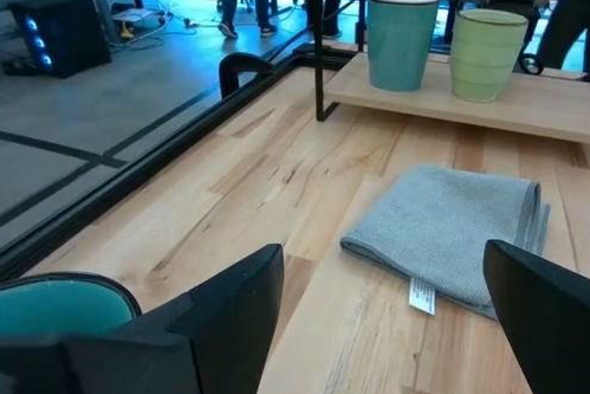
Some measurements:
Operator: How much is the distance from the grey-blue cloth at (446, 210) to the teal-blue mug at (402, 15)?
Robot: Roughly 253 millimeters
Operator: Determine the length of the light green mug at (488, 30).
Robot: Roughly 117 millimeters
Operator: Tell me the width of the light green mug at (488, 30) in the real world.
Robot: Roughly 80 millimeters
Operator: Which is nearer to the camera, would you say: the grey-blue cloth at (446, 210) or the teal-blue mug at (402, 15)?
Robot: The grey-blue cloth
